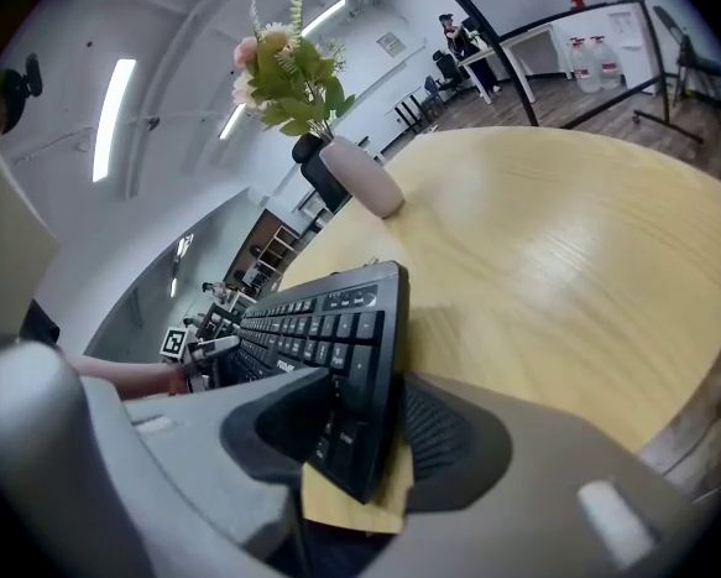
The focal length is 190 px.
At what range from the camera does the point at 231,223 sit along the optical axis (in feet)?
15.482

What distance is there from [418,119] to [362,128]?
134.7cm

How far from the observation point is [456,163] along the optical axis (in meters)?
0.209

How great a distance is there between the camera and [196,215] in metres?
2.821

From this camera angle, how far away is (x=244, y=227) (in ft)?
16.048

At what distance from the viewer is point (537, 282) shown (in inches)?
3.30

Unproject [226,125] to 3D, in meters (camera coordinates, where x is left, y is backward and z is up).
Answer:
(2.527, -2.345, 3.004)

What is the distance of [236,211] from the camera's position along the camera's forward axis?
4594 millimetres

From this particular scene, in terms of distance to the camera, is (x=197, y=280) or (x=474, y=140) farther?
(x=197, y=280)

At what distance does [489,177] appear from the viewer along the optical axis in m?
0.153

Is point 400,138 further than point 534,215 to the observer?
Yes

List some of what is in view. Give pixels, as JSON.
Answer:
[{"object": "desk", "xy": [563, 246]}]

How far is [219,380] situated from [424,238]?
451 mm

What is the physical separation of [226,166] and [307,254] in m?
5.621

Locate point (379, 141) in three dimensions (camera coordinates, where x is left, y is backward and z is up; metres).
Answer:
(-0.446, -3.885, 3.654)

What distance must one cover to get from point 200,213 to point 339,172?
171.86 inches

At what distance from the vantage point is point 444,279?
138mm

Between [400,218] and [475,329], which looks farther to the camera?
[400,218]
